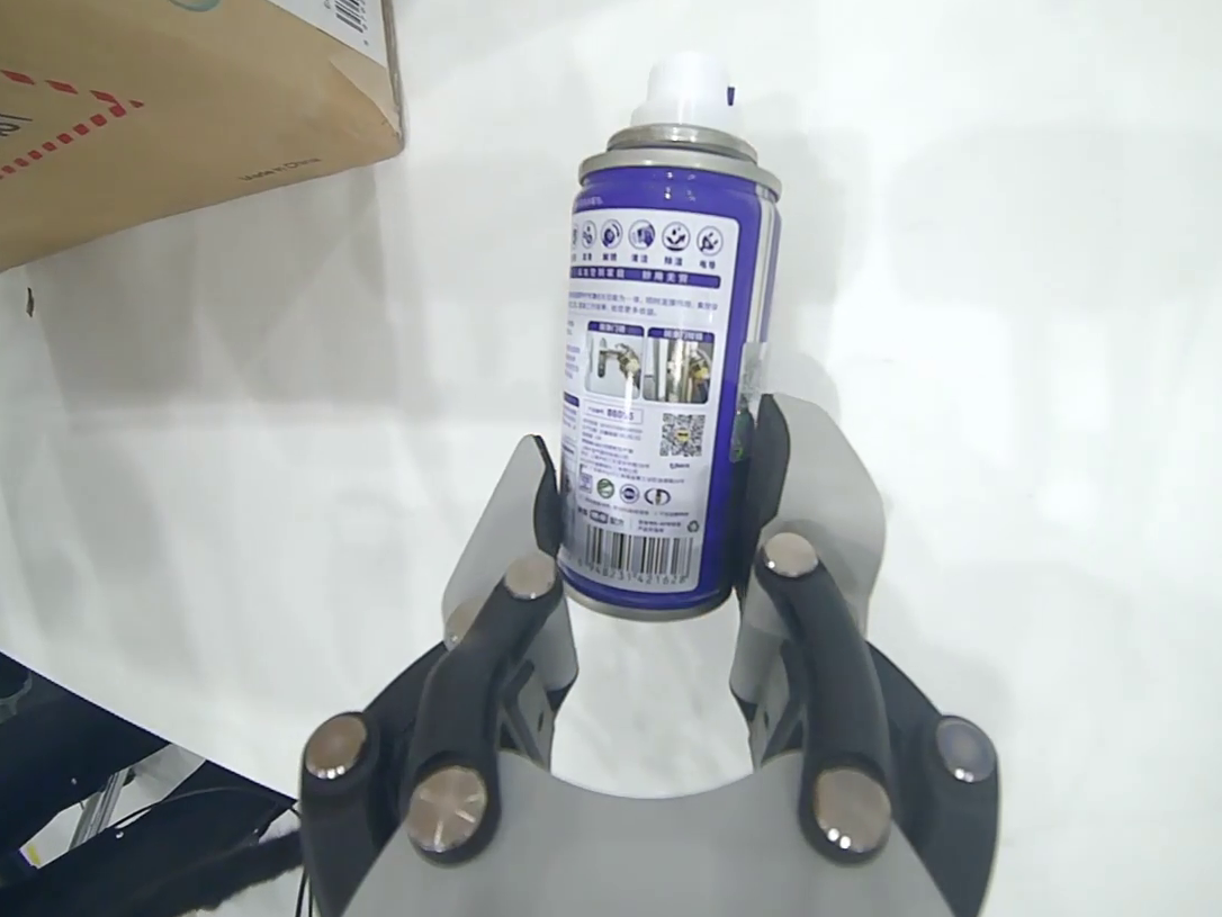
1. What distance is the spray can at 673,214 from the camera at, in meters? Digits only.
0.091
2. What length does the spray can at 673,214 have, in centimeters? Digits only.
10.8
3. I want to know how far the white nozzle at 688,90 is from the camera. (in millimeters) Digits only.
97
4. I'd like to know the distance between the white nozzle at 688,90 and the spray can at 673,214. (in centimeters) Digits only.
2.7
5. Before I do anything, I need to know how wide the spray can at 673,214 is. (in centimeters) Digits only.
3.8
